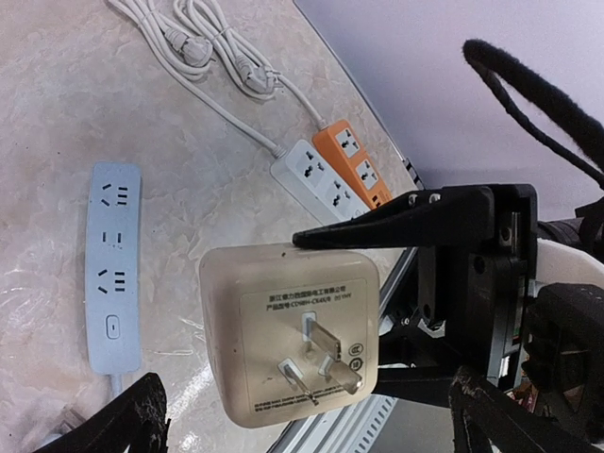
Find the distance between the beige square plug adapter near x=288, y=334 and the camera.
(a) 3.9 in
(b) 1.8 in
(a) 3.9 in
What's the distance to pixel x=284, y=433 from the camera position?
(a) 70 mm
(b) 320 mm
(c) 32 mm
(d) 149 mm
(b) 320 mm
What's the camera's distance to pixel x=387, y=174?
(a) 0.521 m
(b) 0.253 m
(a) 0.521 m
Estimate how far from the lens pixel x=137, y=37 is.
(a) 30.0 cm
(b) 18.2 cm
(a) 30.0 cm
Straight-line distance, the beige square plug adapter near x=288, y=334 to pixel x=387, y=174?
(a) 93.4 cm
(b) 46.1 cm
(b) 46.1 cm
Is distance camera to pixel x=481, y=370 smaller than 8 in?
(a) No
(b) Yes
(b) Yes
